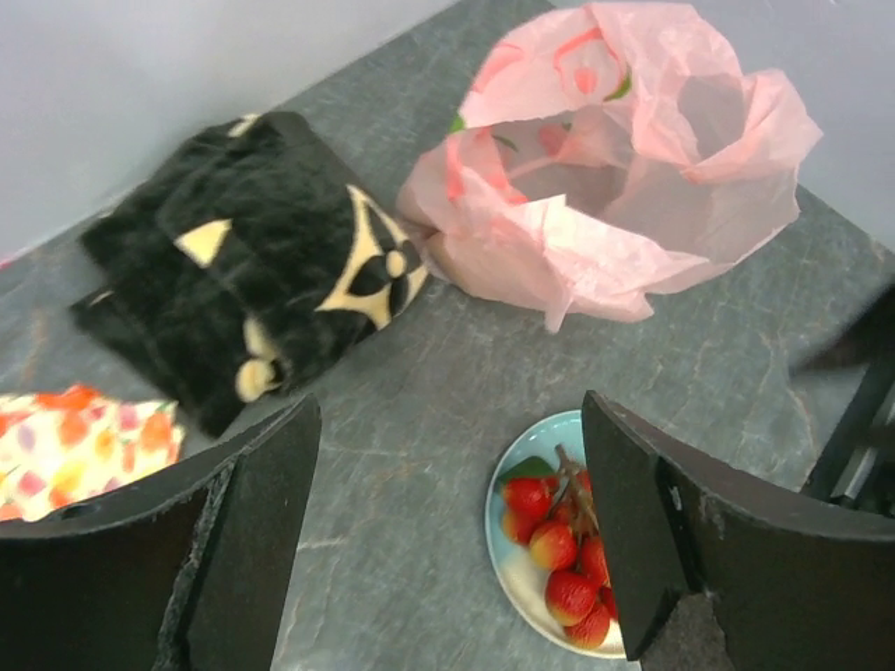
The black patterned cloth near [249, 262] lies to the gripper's left.
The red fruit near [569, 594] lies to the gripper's right.
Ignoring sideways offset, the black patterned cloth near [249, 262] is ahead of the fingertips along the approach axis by twenty-seven centimetres.
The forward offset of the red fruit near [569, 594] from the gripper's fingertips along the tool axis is three centimetres.
